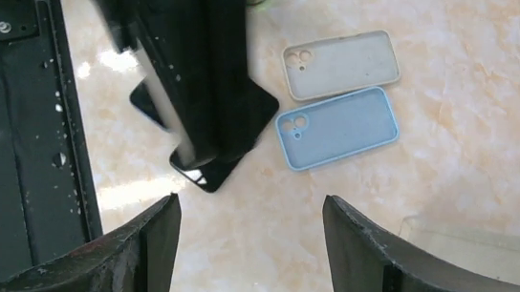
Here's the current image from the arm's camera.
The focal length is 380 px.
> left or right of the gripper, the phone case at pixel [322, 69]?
right
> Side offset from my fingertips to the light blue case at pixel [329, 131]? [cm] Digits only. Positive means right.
+9.0
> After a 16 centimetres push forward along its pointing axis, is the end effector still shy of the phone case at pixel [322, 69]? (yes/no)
yes
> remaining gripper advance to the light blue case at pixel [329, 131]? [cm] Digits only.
24.9
